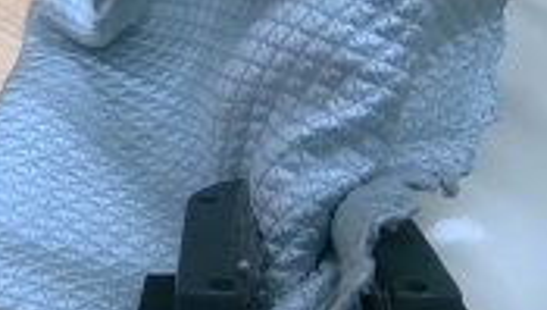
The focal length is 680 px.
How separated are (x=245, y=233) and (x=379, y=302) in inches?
0.86

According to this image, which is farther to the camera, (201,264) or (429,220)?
(429,220)

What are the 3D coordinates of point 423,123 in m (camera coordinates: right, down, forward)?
(0.022, -0.004, 0.103)

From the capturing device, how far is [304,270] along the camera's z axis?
0.093 meters

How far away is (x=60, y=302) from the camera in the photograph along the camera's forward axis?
0.293 feet

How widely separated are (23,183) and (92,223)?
1.2cm

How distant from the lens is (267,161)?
0.319ft

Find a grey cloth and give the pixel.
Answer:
[307,48]

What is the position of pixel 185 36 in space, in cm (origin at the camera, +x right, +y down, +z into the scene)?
(-1.5, -2.0, 11.7)

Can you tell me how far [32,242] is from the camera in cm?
9.4

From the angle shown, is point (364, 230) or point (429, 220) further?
point (429, 220)

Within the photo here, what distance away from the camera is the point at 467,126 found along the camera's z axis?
0.103 m

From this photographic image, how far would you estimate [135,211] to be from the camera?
106mm

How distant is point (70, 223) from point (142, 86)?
0.104 feet

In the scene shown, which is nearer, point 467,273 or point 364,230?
point 364,230

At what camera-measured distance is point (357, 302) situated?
0.085m

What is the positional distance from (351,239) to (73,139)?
49 mm

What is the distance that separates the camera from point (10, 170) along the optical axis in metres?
0.100
